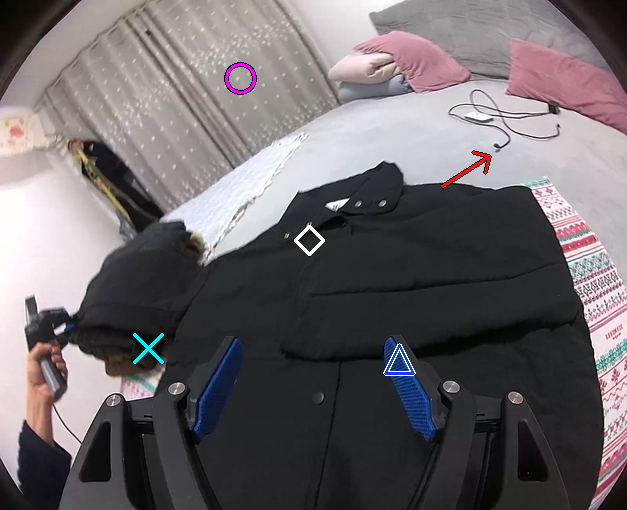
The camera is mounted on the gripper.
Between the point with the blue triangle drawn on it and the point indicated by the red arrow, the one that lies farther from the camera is the point indicated by the red arrow.
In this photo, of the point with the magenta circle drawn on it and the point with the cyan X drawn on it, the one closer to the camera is the point with the cyan X drawn on it.
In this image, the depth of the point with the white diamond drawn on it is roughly 0.393 metres.
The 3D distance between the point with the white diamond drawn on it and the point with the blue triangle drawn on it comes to 0.314 metres.
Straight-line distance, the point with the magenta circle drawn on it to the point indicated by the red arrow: 2.343 metres.
